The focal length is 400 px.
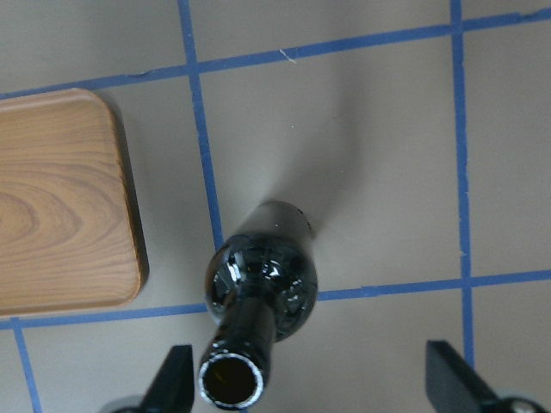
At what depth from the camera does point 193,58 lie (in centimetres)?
38.0

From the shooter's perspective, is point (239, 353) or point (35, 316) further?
point (35, 316)

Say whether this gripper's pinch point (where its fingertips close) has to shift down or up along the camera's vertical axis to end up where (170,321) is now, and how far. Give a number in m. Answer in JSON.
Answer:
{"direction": "down", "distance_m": 0.066}

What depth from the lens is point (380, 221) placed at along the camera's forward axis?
1.293ft

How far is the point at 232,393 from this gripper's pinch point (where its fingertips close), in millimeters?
35

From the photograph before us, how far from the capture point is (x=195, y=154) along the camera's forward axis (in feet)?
1.300

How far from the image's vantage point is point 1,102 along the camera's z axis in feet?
1.313

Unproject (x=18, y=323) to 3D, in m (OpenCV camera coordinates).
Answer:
(-0.289, 0.130, 0.445)

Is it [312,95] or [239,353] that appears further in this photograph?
[312,95]

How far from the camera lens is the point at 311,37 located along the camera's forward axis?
0.369 meters

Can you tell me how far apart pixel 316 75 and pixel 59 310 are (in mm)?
366

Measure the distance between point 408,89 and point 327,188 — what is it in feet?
0.389

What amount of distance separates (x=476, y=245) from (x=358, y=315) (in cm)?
13.5

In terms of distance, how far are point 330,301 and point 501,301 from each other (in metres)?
0.170

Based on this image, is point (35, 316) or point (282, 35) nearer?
point (282, 35)

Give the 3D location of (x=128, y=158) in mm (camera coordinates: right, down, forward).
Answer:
(-149, -48, 401)

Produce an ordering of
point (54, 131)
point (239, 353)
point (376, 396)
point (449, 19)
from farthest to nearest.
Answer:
point (376, 396) > point (54, 131) > point (449, 19) > point (239, 353)

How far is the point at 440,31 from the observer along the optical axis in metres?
0.360

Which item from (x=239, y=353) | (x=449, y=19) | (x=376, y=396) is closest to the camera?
(x=239, y=353)

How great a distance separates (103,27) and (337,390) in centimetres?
43.7

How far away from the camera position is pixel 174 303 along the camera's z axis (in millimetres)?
426

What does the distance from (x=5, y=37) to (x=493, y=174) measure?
49.0 centimetres

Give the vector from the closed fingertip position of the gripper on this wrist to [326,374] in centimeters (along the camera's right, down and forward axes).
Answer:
(4.1, 12.2, 26.8)

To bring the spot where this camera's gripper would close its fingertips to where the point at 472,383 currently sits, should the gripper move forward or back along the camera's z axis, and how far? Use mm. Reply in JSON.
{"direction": "back", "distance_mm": 44}

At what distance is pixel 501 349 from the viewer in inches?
16.09

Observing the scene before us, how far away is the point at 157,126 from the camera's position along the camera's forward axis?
39.4cm

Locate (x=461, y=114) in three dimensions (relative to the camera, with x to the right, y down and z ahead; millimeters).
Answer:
(170, -86, 371)
